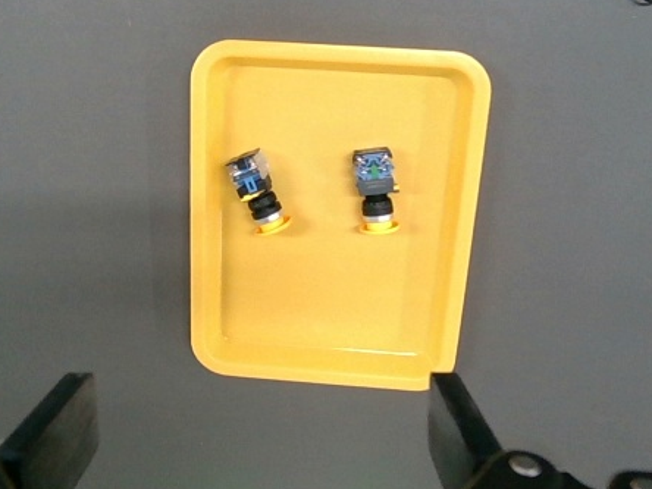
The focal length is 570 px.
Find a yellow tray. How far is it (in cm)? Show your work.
Position in the image: (325, 301)
Edge pixels: (321, 382), (343, 46)
Apparent size = √((343 - 321)² + (382 - 46)²) = 337 px
Actual size ≈ 33.6 cm
Depth = focal length × actual size / apparent size = 570 × 33.6 / 337 = 56.8 cm
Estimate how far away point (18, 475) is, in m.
0.11
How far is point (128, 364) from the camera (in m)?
0.62
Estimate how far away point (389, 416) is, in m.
0.61
